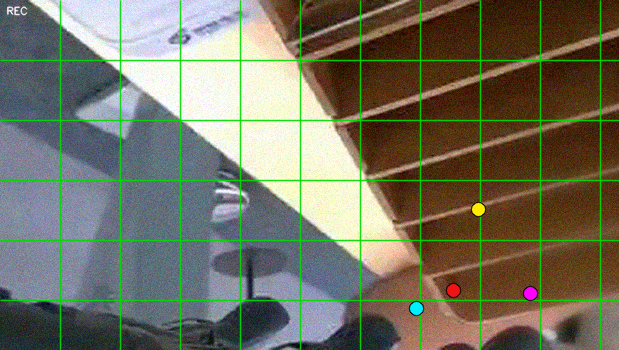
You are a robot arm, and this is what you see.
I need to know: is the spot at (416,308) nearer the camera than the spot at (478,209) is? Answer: No
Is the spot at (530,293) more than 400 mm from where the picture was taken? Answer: No
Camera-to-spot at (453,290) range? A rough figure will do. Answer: Roughly 294 mm
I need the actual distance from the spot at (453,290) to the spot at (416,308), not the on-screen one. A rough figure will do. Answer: Roughly 361 mm
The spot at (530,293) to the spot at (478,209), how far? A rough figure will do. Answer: Roughly 41 mm
